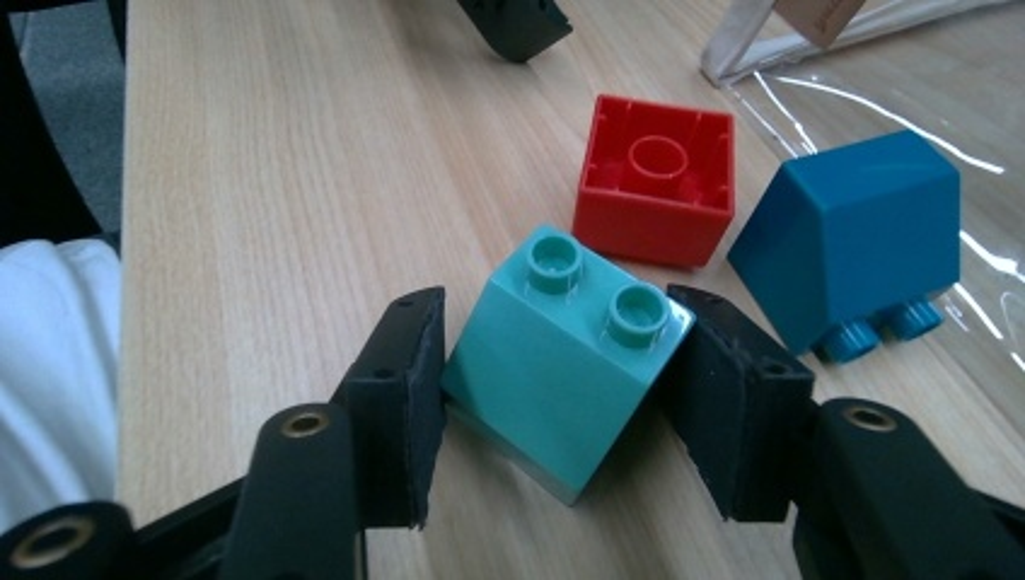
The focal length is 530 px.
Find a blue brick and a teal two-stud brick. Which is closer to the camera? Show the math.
Blue brick: at (844, 257), depth ≈ 9.8 cm
Teal two-stud brick: at (574, 332), depth ≈ 7.4 cm
Compare the depths: 7.4 < 9.8
Closer to the camera: teal two-stud brick
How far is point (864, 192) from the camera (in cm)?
9.7
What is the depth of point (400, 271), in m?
0.124
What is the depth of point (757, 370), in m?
0.065
